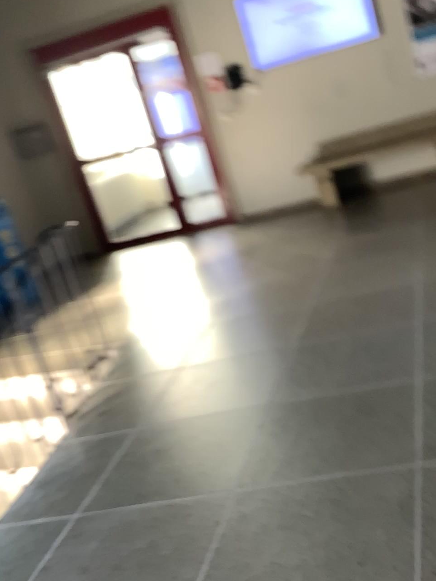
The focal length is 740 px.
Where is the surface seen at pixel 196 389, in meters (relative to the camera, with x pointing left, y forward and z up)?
(0.11, 3.85, -0.51)

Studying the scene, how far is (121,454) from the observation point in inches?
135

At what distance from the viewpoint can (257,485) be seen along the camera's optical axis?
109 inches

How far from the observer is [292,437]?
3.03m

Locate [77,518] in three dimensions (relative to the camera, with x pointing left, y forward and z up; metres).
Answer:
(0.55, 2.97, -0.90)

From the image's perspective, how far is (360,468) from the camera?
264 cm

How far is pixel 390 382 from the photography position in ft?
10.5

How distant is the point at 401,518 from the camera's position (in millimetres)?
2293

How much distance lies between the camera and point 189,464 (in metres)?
3.11

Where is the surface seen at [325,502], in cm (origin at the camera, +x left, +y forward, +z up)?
(-37, 251, -72)

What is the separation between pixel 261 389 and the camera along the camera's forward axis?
3.59m

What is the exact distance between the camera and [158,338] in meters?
4.82
